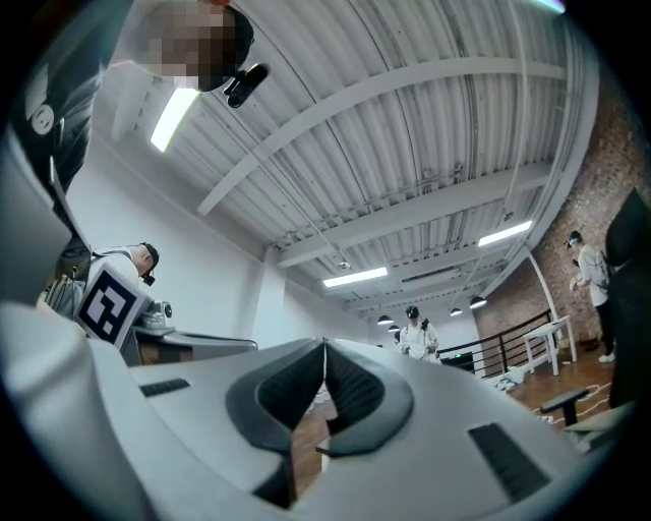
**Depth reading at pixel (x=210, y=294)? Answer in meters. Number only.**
1.88

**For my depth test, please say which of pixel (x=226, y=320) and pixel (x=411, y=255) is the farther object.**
pixel (x=411, y=255)

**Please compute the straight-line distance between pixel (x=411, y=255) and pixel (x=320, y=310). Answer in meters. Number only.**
2.75

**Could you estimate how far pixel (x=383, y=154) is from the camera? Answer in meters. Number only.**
1.53

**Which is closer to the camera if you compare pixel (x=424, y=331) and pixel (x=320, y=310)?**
pixel (x=424, y=331)

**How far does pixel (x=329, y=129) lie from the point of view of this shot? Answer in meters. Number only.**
1.34

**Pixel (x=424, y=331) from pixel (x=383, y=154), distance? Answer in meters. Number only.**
2.30

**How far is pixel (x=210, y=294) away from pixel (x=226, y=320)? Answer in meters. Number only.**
0.45

